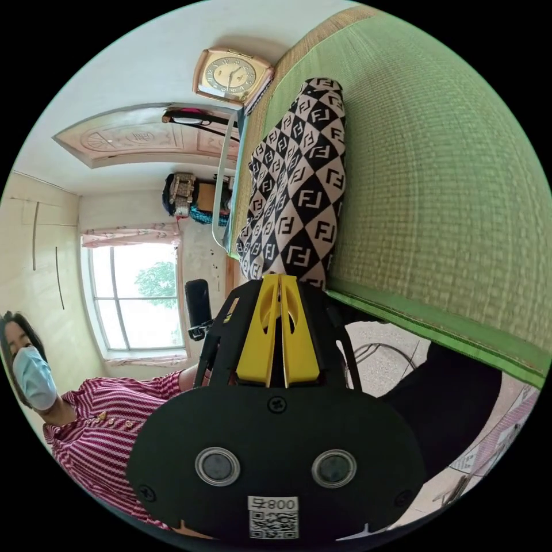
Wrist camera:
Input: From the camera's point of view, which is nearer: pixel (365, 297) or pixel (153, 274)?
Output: pixel (365, 297)
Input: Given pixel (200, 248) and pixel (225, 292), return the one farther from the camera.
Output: pixel (225, 292)
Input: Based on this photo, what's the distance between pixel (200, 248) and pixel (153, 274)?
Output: 1.04 m
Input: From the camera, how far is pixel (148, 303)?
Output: 2.53 m
